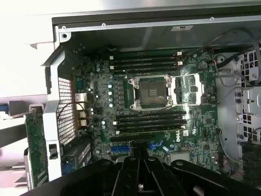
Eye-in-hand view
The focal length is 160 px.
1. How long is the open CPU socket at <151, 92> from one end to the other? Answer in cm.
13.9
2. Let's figure out how wide the open CPU socket at <151, 92> is. Answer in cm.
7.0
3. What's the depth to the motherboard at <155, 123>? Answer in cm.
35.1
